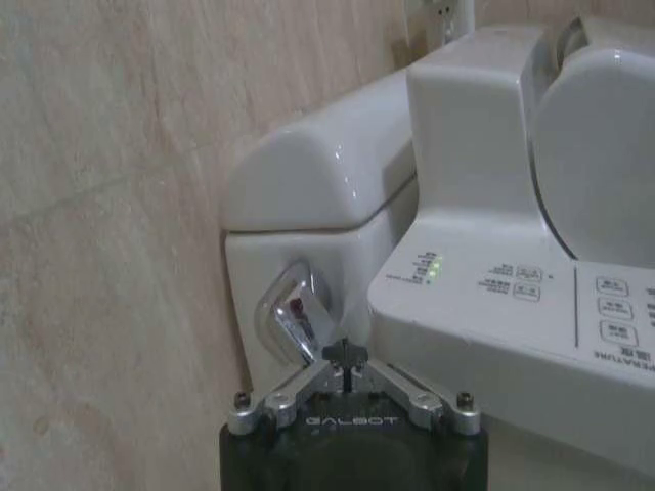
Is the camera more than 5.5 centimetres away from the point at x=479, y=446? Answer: yes
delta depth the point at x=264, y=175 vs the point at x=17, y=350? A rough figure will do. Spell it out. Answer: seven centimetres
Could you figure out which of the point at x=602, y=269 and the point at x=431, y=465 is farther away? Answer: the point at x=602, y=269
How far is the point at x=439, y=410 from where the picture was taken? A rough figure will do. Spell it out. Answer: thirteen centimetres
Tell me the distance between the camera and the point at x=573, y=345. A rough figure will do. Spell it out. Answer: thirteen centimetres
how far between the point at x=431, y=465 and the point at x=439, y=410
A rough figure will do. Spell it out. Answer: two centimetres
